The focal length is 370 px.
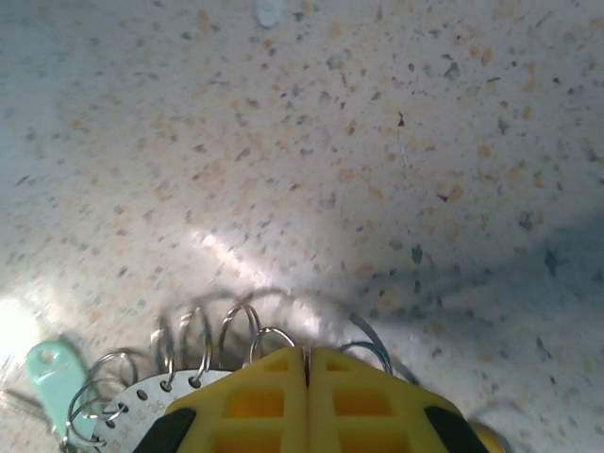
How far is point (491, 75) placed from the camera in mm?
82

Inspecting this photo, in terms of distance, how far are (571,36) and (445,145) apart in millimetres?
32

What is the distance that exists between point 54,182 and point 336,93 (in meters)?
0.10

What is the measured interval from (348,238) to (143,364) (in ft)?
0.30

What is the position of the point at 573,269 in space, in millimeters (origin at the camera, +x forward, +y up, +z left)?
(88, -9, -65)

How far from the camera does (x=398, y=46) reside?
86 mm

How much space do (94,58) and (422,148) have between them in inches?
3.85

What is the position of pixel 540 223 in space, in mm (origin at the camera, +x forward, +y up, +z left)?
(87, 2, -56)

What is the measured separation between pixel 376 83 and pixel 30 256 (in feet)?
0.45

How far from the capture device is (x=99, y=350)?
140mm

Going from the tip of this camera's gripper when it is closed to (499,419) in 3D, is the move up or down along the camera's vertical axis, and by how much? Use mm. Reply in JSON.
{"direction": "down", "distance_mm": 18}

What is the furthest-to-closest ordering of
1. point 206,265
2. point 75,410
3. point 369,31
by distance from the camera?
point 75,410 > point 206,265 > point 369,31

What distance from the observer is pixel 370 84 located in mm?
90

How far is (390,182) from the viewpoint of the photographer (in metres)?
0.09

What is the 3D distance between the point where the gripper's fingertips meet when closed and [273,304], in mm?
26

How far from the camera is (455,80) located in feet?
0.28

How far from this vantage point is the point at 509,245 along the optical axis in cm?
9.0

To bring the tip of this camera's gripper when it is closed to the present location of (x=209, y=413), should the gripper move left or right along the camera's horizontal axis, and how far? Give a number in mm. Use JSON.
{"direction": "left", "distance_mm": 17}

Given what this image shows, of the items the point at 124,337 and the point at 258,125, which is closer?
the point at 258,125

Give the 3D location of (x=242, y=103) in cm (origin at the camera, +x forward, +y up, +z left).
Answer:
(10.0, 3.4, 1.7)

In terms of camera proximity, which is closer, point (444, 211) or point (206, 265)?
point (444, 211)

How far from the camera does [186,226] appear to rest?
4.51 inches

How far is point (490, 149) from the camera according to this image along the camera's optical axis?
3.39 inches

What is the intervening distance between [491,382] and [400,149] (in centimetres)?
6.8

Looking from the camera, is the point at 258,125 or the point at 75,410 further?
the point at 75,410

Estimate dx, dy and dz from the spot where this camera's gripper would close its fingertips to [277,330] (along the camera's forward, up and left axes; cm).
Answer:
(2.2, 0.3, 0.9)

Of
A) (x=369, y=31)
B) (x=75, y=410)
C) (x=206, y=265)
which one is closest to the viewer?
(x=369, y=31)
